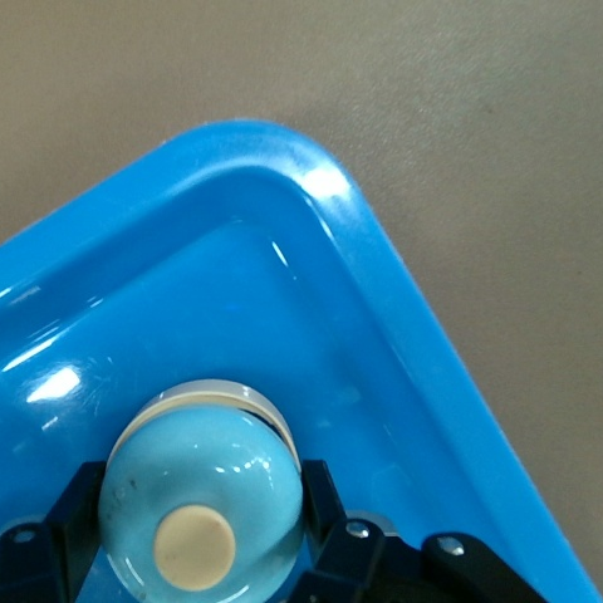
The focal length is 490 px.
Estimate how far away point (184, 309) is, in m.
0.163
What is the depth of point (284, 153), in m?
0.133
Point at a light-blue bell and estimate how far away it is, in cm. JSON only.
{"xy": [202, 493], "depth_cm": 11.8}
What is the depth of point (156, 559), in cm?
11.3
